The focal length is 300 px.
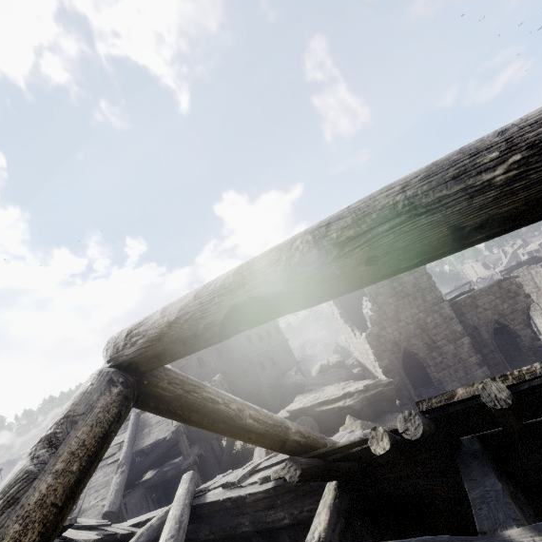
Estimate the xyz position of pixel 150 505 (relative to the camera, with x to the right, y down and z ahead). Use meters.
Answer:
(-5.77, 11.22, 14.59)

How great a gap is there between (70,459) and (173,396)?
1.02 meters

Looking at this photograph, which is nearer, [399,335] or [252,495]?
[252,495]

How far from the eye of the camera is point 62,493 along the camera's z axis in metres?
1.79

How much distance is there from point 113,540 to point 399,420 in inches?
291

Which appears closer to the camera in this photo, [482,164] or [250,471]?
[482,164]

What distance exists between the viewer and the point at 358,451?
180 inches

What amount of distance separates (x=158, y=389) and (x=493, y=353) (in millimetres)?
24533

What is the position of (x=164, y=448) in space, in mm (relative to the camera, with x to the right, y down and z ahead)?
(-5308, 8787, 15068)

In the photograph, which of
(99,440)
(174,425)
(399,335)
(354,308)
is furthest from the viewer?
(354,308)

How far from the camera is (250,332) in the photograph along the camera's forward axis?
30.6 m

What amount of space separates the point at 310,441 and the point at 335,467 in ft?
1.86

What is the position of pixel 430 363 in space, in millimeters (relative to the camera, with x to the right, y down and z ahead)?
(10110, 5913, 19685)

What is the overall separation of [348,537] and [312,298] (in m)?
6.51

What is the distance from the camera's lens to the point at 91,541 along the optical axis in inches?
232

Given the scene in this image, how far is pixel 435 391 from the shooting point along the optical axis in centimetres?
2064

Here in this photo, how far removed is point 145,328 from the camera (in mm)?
2352

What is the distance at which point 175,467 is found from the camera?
14946 mm

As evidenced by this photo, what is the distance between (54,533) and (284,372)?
3076 cm

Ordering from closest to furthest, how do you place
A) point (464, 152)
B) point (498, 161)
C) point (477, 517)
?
point (498, 161) → point (464, 152) → point (477, 517)

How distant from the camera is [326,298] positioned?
1764 mm

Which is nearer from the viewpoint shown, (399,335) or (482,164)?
(482,164)

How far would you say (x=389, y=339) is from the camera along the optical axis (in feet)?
66.1
